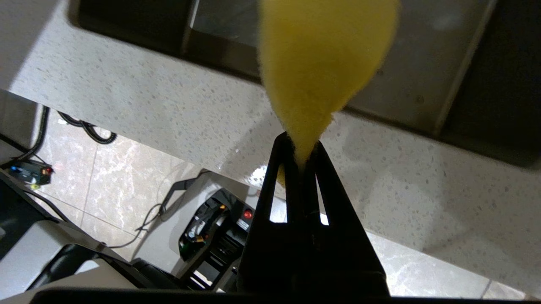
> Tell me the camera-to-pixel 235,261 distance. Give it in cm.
97.5 cm
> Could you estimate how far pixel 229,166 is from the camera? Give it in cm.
29.2 cm
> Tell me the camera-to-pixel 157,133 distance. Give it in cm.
30.8 cm
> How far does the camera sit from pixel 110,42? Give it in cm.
30.5 cm
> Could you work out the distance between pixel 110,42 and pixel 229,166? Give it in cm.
19.7 cm
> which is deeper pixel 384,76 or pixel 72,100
Pixel 384,76
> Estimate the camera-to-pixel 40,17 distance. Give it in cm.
32.1 cm
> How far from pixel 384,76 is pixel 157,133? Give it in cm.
35.2 cm
